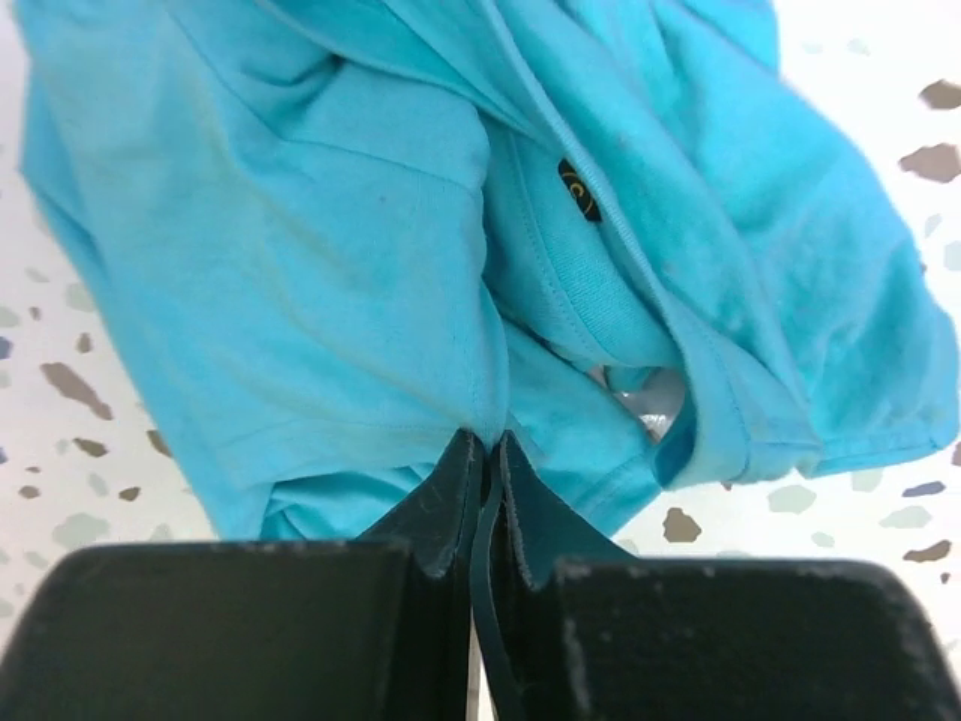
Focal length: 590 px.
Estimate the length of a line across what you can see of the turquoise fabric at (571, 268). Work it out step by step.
Physical span ≈ 28.0 cm
Endpoints: (78, 268), (919, 268)
Span in the image = 919 − 78 = 841 px
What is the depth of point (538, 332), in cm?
18.6
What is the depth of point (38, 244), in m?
0.211
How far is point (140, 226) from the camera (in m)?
0.180
